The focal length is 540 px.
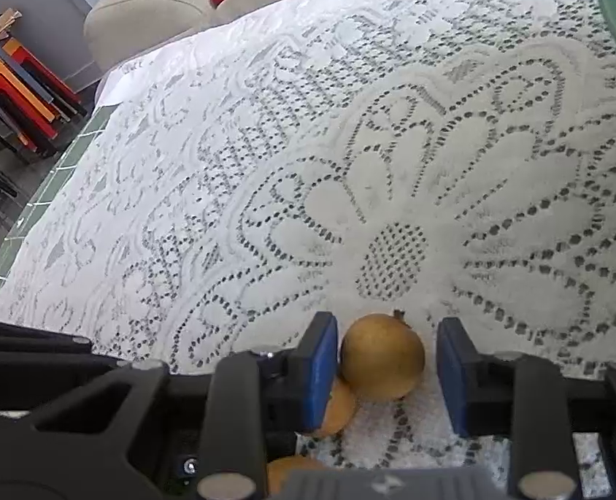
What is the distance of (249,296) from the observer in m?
0.248

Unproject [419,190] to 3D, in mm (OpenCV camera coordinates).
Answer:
(45, -24, 220)

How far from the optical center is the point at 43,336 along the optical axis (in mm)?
198

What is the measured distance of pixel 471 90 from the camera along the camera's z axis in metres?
0.238

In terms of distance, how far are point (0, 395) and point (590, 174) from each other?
0.222 metres

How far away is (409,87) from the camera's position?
27.0 cm

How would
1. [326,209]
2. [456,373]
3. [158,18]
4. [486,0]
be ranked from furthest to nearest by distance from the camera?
1. [158,18]
2. [486,0]
3. [326,209]
4. [456,373]

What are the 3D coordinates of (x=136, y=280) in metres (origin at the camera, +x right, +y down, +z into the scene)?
(-0.104, 0.020, 0.321)

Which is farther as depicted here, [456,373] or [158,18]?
[158,18]

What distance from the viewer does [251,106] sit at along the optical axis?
370mm

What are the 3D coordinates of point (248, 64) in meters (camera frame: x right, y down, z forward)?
(-0.051, -0.148, 0.424)

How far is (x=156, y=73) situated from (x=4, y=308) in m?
0.300

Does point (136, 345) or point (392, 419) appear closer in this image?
point (392, 419)

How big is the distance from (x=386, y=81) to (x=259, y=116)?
99 mm

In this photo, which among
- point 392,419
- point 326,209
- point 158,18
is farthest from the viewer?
point 158,18

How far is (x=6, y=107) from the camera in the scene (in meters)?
2.416

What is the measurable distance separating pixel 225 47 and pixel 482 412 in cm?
46.8

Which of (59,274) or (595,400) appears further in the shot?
(59,274)

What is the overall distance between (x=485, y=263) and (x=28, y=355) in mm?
165

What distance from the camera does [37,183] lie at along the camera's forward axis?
2583mm

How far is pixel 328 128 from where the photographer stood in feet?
0.958

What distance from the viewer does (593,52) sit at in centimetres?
20.4

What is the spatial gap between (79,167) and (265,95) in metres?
0.283
